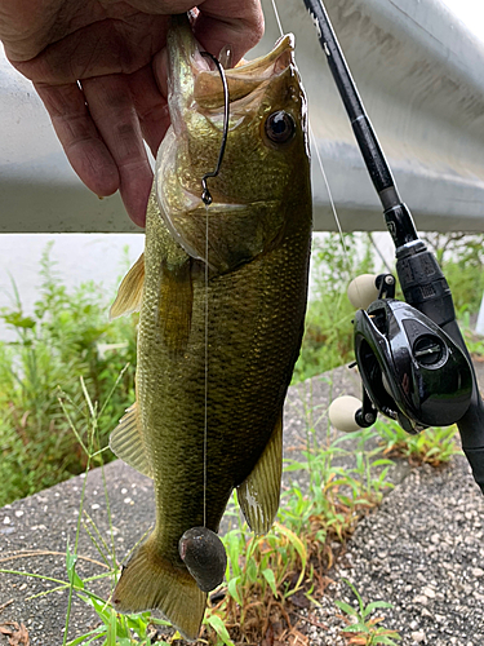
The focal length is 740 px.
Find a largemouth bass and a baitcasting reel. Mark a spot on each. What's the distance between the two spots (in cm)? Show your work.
Largemouth bass: pixel (214, 317), depth ~ 36.8 cm
Baitcasting reel: pixel (402, 364), depth ~ 36.0 cm
Offset in the image plane ~ 9.5 cm
Depth offset = 36.8 - 36.0 = 0.8 cm
Total distance = sqrt(offset in the image plane**2 + depth offset**2) = sqrt(9.5**2 + 0.8**2) = 9.5 cm
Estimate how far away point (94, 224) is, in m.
0.513
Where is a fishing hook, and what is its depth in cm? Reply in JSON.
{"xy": [225, 128], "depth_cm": 33.0}
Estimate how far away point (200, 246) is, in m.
0.364
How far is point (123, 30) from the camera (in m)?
0.406
